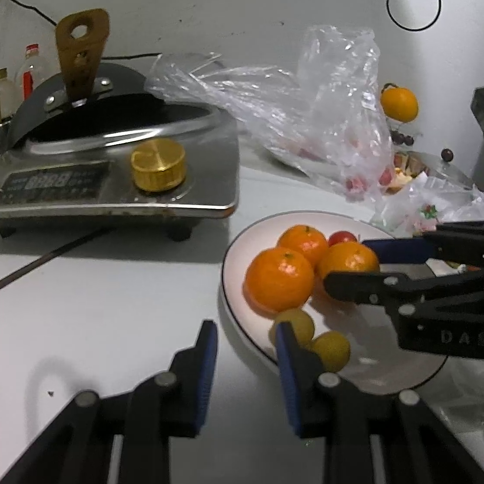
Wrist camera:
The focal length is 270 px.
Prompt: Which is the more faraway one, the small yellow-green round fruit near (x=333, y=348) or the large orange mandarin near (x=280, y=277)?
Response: The large orange mandarin

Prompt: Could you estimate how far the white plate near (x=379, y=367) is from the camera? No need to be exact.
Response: 14 cm

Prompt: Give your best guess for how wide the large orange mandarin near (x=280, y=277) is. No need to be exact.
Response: 4 cm

